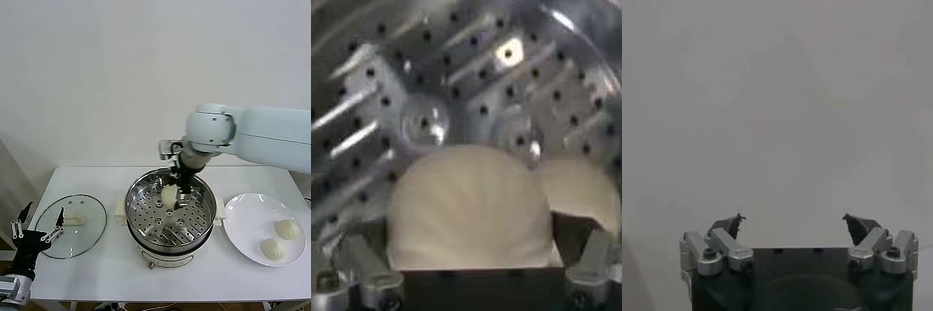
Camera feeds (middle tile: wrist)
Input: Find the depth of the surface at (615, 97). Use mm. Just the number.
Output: 361
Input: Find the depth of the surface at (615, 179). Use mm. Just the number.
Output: 363
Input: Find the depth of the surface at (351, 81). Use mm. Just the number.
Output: 342
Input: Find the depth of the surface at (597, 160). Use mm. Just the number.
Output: 363
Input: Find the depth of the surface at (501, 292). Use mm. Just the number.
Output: 160
